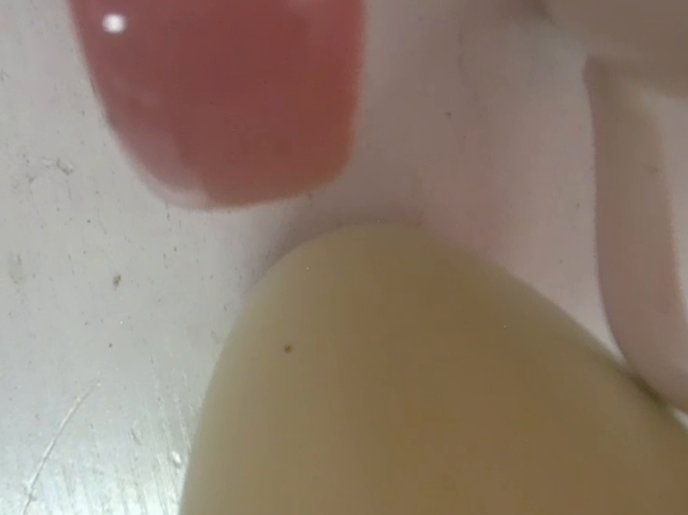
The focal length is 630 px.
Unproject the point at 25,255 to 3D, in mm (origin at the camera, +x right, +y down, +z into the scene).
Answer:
(-79, 0, 142)

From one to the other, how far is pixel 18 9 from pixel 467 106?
10.4 cm

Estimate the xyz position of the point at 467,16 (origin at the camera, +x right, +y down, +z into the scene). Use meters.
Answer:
(0.024, -0.049, 0.148)

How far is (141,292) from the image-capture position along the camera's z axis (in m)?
0.149

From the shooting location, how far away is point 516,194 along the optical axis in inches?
6.27

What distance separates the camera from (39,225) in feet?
0.463

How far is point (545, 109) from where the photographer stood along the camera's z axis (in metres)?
0.156

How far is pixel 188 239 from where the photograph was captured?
0.149 m

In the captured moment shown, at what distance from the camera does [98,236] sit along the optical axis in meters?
0.144

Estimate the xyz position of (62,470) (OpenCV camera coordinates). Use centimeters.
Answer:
(-7.6, 5.5, 15.7)

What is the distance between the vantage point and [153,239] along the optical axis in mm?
147

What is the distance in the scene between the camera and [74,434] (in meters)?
0.155

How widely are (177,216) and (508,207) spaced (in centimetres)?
7.7

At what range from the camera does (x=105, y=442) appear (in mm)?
157
